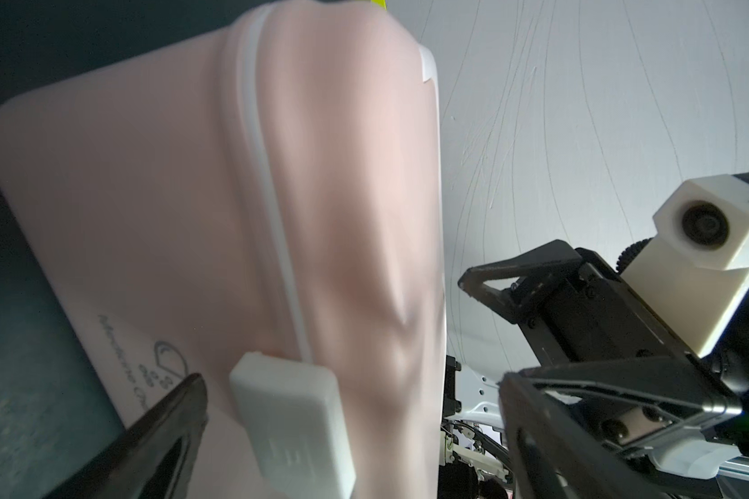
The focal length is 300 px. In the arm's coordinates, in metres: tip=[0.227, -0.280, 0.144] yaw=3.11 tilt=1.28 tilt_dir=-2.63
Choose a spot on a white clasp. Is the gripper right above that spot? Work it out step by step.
White clasp: at (293, 394)
Where the gripper would land: (151, 358)
Offset right in the image ~ -0.014 m (as if seen from straight overhead; perspective puts the point's pixel right of the landing spot)
Offset up in the image ~ 0.004 m
Image right, in the arm's axes = (cos(yaw), sin(yaw)) = (cos(3.11), sin(3.11)) = (-1.000, 0.032)
Image up, in the arm's axes = (-sin(yaw), cos(yaw)) = (-0.032, -1.000)
Move = offset right * image right + offset up * image up = -0.014 * (-1.000, 0.032) + 0.004 * (-0.032, -1.000) = (0.014, -0.004) m
Goal = tip + move = (0.227, -0.280) + (0.014, -0.004) = (0.241, -0.284) m
Length of the move = sqrt(0.014**2 + (-0.004)**2) = 0.015 m
Lined up (within 0.02 m)? 0.015 < 0.02, so yes
